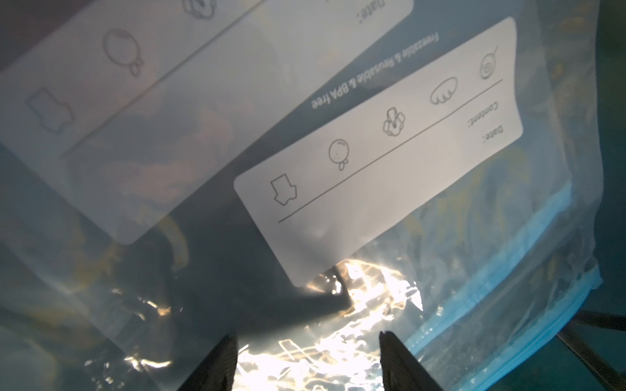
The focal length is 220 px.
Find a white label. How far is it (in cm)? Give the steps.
Position in the image: (337, 188)
Opposite edges: (263, 235), (514, 82)
Size in the image = sqrt((514 - 263)^2 + (235 - 82)^2) = 294 px
True size: about 12.9 cm
Distance from the camera = focal length * true size / size in the image = 220 * 12.9 / 294 = 9.7 cm
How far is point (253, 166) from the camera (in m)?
0.080
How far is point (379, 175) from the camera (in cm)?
9.4
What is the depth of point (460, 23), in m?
0.086
